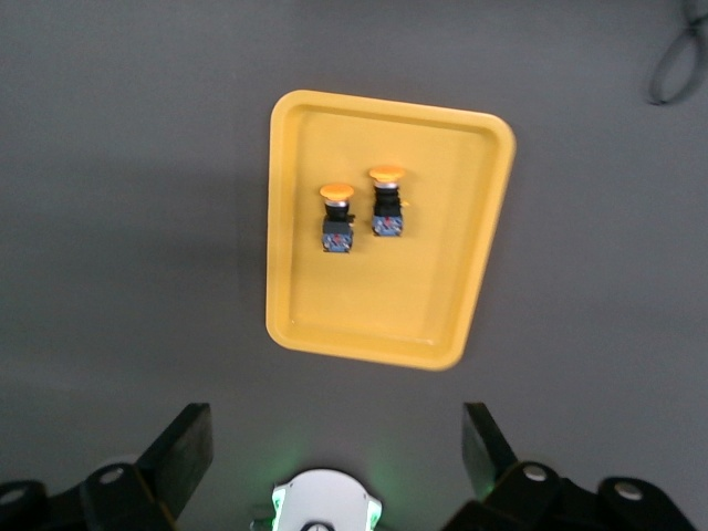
Does the spot at (513, 30) lie beyond 90cm of the camera? no
dist the spot at (229, 262) to the spot at (505, 458)? about 51.4cm
Estimate the camera's range to the spot at (485, 66). about 45.7cm
